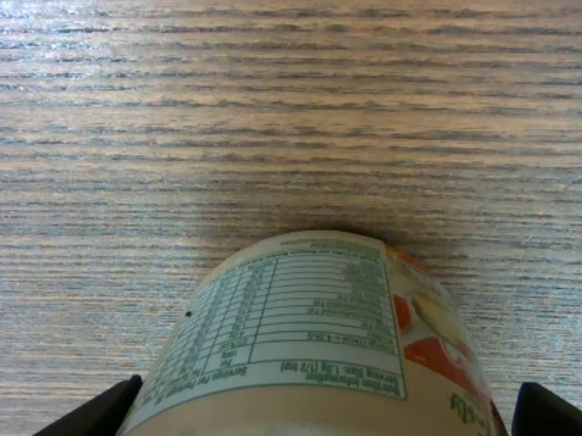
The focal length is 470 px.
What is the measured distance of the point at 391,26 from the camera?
0.282 ft

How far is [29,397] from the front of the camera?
13.4 cm

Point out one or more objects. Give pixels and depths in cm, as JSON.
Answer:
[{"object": "small cream-labelled jar", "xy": [304, 334], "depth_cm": 7.1}]

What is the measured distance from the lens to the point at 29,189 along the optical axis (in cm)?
10.8

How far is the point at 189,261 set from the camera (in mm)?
111

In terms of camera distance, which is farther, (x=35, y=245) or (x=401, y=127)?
(x=35, y=245)

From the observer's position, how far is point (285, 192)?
0.101 m

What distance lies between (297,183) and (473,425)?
0.189 feet

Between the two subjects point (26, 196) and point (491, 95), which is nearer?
point (491, 95)

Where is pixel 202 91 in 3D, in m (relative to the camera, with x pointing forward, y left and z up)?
(0.095, 0.017, 0.025)

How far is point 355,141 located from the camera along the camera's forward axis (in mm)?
95

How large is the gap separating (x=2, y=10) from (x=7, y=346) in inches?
3.26

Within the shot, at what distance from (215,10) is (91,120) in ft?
0.113

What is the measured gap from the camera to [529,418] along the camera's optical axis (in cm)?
8.3

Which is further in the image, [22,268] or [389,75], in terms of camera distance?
[22,268]

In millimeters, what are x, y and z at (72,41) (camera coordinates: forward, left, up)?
(94, 41, 34)

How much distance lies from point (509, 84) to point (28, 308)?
123 millimetres

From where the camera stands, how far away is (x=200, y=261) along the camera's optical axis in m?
0.110
